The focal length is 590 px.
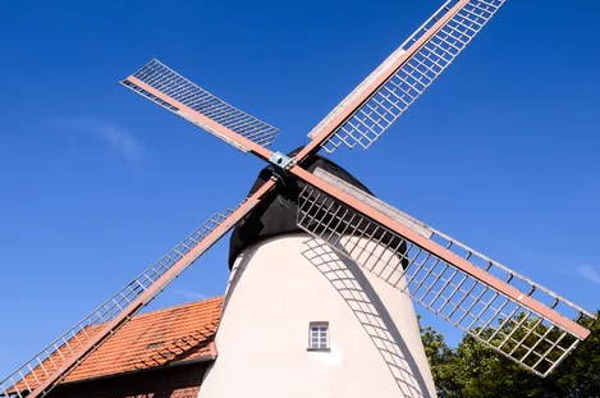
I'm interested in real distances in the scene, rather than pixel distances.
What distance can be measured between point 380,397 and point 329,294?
185cm

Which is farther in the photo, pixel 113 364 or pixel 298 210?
pixel 113 364

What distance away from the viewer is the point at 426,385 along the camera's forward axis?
10113 mm

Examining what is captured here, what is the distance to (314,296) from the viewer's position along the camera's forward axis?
10.2 metres

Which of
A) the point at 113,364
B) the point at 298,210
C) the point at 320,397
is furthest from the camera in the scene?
the point at 113,364

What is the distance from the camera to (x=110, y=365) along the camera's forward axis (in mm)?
12973

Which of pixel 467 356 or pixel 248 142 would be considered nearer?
pixel 248 142

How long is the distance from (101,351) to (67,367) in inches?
124

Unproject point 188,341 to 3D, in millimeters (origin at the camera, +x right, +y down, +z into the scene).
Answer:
(-2261, 2884, 11905)

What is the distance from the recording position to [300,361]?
9618 millimetres

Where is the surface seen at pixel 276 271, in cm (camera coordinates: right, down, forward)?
(-42, 132, 1065)

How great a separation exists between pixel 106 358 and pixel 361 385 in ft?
22.4

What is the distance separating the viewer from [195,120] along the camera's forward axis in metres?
12.5

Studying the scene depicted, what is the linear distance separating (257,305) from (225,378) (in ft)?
4.42

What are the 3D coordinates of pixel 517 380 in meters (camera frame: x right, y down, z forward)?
(7.95, 6.65, 21.88)

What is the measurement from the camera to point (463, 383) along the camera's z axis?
24.9m

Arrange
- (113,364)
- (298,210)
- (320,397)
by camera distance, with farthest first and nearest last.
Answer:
(113,364) → (298,210) → (320,397)

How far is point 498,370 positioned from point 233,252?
14.9 m

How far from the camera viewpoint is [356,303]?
33.6 feet

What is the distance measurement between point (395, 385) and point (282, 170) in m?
4.39

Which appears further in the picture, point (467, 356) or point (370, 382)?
point (467, 356)

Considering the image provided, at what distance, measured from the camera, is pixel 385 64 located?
39.4 ft

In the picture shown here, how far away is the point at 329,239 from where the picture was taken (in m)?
10.8
